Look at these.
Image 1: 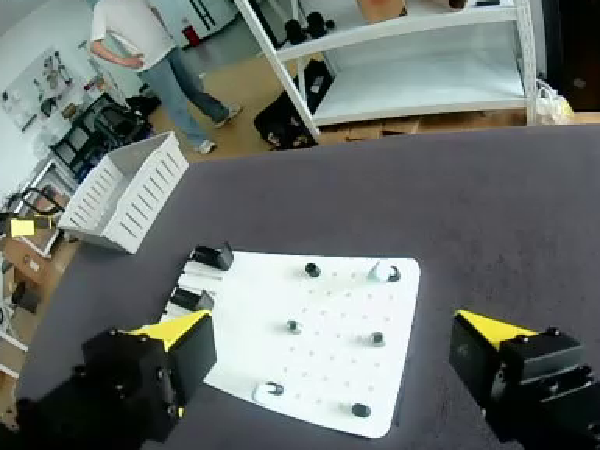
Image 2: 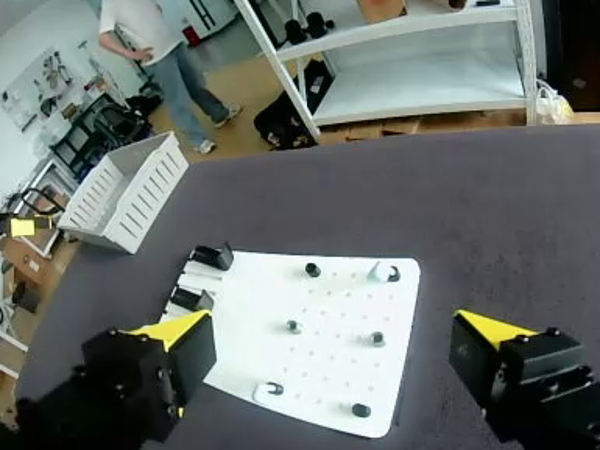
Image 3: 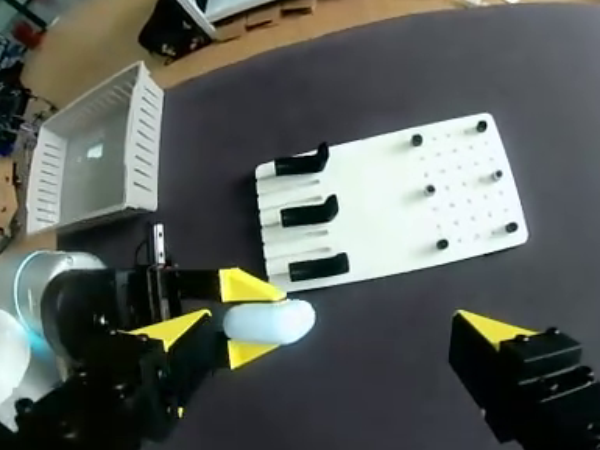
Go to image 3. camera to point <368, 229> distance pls 35.2 centimeters
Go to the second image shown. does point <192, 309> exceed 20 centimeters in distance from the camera Yep
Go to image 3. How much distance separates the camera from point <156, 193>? 46.6 centimeters
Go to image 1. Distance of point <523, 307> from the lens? 21.2 centimeters
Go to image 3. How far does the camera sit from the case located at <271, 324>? 17.8 centimeters
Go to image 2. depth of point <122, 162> 75.0 centimeters
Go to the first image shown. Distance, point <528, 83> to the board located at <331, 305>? 131.3 centimeters
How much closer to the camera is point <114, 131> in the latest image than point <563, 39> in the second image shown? 34.8 centimeters
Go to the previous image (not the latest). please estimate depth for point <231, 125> 245.1 centimeters
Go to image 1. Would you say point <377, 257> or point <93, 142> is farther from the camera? Point <93, 142>
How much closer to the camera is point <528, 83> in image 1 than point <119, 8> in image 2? 47.3 centimeters
